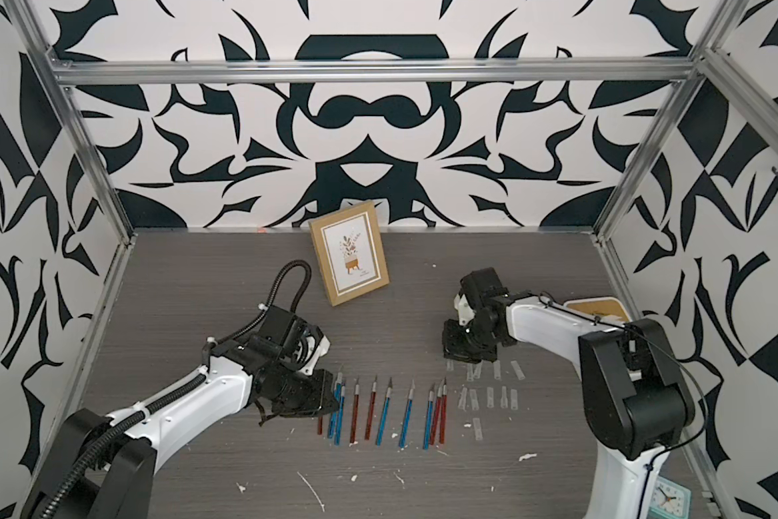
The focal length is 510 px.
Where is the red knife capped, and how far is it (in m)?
(368, 425), 0.919 m
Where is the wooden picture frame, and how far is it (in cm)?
(348, 246), 106.2 cm
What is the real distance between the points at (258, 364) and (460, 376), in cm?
49.3
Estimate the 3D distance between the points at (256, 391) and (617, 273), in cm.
98.0
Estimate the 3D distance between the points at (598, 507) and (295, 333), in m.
0.452
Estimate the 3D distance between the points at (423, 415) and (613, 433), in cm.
43.0
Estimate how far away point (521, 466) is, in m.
0.882
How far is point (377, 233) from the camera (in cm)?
106.7
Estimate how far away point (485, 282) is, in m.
0.839
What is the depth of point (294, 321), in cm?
72.5
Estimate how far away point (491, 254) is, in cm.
122.1
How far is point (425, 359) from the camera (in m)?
1.010
